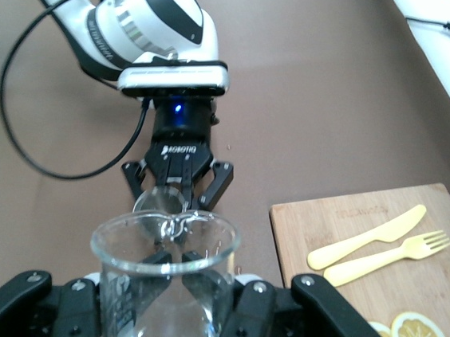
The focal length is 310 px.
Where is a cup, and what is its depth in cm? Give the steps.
Position in the image: (167, 279)
Endpoints: (100, 273), (234, 273)
Apparent span = 234 - 100 = 134 px
True span ≈ 4.9 cm
Distance = focal length × true span / apparent span = 310 × 4.9 / 134 = 11.3 cm
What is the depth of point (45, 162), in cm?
53.5
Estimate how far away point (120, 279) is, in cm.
10.6
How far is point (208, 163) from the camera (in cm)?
28.6
